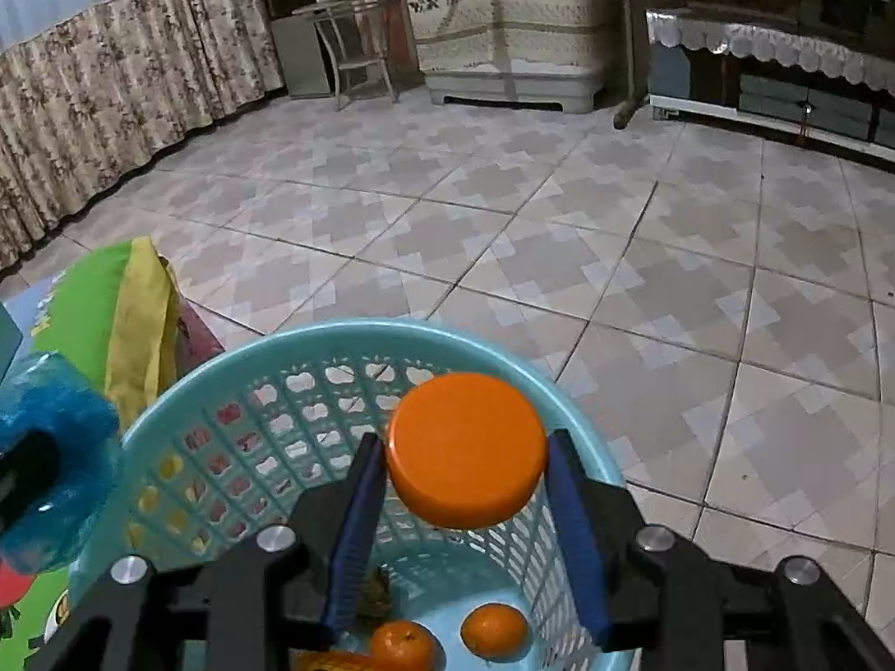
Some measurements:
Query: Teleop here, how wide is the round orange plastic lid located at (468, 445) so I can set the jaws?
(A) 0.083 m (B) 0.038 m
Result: B
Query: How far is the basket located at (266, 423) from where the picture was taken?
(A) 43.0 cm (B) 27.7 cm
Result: B
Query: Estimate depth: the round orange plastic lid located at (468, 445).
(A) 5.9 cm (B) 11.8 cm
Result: B
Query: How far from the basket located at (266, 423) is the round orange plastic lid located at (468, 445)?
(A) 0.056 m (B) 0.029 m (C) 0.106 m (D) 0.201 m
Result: D
